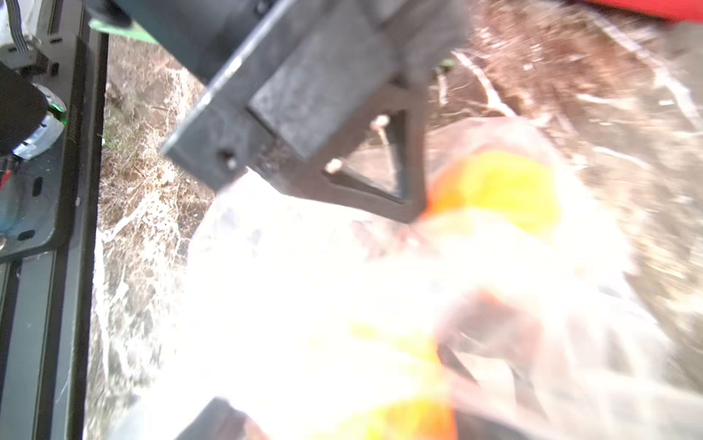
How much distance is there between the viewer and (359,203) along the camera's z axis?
11.1 centimetres

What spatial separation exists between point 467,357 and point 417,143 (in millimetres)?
129

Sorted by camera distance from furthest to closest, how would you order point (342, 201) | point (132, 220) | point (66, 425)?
point (132, 220), point (66, 425), point (342, 201)

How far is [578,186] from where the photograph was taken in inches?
7.60

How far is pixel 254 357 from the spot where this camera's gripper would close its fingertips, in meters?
0.084

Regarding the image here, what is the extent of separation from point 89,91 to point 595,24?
1.621ft

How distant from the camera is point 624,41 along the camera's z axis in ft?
0.808

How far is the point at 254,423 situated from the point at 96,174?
0.228 meters

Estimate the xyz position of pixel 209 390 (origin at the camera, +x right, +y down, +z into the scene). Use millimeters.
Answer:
(-83, 94, 145)

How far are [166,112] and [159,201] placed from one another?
8.0 cm

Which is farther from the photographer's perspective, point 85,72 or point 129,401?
point 85,72

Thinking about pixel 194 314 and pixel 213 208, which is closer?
pixel 194 314

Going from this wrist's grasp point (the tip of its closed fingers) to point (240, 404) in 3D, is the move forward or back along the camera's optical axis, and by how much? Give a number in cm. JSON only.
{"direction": "back", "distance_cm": 2.8}

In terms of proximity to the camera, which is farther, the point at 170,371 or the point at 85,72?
the point at 85,72

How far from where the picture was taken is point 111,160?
19.8cm

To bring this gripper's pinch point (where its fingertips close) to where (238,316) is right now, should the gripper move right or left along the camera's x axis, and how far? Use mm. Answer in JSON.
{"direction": "left", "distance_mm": 72}

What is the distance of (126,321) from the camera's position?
16.0 centimetres

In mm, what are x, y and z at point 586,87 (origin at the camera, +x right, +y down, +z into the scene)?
(217, -112, 226)

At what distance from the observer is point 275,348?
149mm

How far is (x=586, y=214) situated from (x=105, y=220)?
359mm

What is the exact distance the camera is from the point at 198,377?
0.147 meters

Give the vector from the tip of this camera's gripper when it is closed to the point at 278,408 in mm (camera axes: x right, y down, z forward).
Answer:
(-40, 45, 38)

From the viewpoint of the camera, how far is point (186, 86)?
0.224 meters

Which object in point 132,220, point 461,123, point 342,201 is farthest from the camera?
point 461,123

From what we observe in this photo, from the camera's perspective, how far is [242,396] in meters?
0.070

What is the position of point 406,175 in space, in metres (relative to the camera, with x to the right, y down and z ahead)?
(0.026, -0.018, 0.114)

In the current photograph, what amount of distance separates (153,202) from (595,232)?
0.330 m
